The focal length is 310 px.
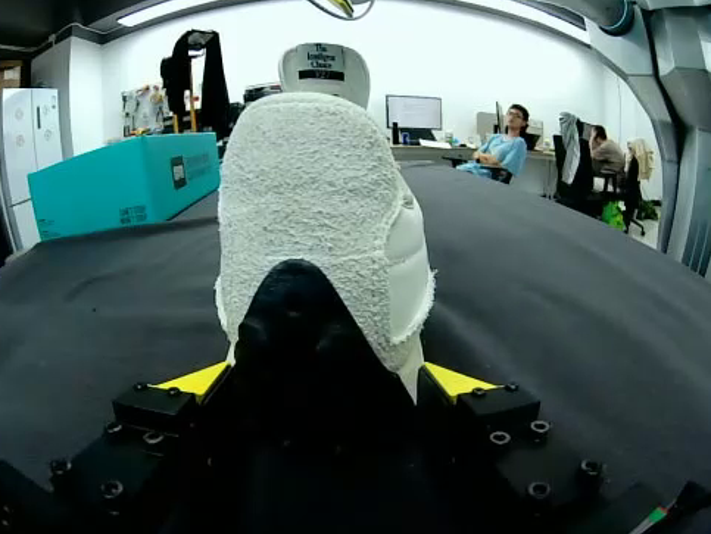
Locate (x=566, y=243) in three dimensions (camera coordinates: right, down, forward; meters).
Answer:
(0.236, -0.023, 0.289)

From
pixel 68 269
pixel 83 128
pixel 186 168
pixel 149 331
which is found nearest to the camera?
pixel 149 331

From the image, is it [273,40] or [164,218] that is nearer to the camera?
[164,218]

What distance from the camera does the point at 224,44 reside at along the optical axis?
2418mm

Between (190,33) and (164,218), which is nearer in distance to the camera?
(164,218)

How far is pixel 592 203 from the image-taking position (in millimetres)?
2229

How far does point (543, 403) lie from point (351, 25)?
352.3 centimetres

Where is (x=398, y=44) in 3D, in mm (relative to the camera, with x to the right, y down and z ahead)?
(507, -2333, 2663)

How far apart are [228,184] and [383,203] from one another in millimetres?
46

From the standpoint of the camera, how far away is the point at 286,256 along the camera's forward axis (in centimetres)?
8.1

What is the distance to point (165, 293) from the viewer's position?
210 mm

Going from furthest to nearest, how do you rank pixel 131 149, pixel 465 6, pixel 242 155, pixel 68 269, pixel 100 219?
pixel 465 6 → pixel 100 219 → pixel 131 149 → pixel 68 269 → pixel 242 155

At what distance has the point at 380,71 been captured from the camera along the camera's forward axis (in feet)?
9.069

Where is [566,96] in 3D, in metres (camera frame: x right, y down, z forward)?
(2.897, -2.203, 2.990)

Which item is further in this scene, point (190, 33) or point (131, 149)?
point (190, 33)

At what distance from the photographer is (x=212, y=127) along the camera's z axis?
6.863 feet

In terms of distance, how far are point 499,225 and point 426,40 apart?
11.108 feet

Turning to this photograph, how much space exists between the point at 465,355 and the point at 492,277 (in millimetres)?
98

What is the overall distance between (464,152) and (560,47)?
8.769ft

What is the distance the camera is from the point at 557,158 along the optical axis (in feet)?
7.555

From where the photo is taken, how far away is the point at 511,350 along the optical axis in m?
0.147

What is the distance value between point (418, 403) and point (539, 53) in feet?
14.737

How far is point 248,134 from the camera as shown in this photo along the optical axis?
0.266ft
